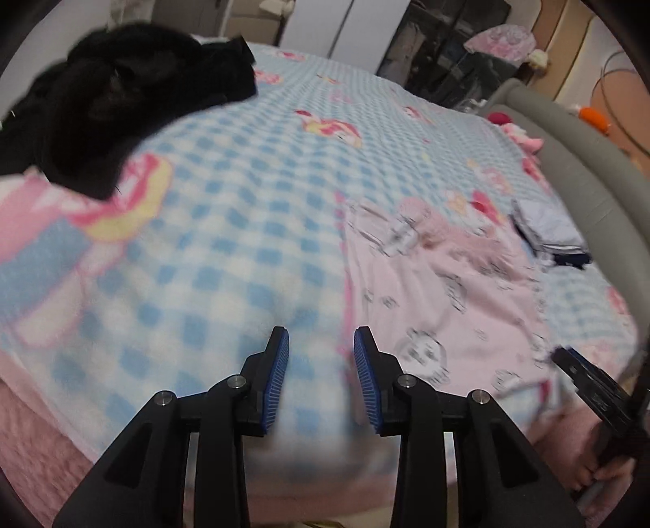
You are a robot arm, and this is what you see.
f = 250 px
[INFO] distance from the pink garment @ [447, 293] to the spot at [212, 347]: 17.1 cm
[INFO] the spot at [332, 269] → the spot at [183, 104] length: 28.7 cm
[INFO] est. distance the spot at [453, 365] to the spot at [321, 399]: 9.8 cm
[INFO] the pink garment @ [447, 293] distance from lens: 18.1 cm
